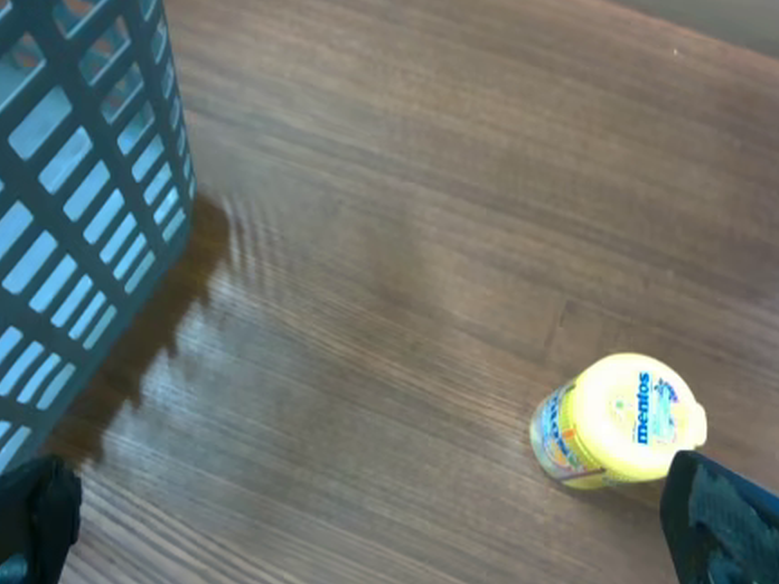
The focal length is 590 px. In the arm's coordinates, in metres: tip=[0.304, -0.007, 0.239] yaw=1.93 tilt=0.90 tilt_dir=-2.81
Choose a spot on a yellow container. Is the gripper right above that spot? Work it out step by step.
Yellow container: pixel (620, 418)
Going straight down, the gripper lands at: (347, 533)
Error right in the picture ~ 0.120 m
Error up in the picture ~ 0.046 m
Picture right, in the arm's axes = (cos(yaw), sin(yaw)) = (cos(1.93), sin(1.93)) = (-0.352, 0.936)
Picture up, in the arm's axes = (-sin(yaw), cos(yaw)) = (-0.936, -0.352)
Move = error right * picture right + error up * picture up = 0.120 * (-0.352, 0.936) + 0.046 * (-0.936, -0.352) = (-0.085, 0.096) m
Target = tip + move = (0.304, -0.007) + (-0.085, 0.096) = (0.219, 0.089) m
Distance to move = sqrt((-0.085)**2 + 0.096**2) = 0.128 m
Lined up (within 0.02 m)? 0.128 >= 0.02, so no
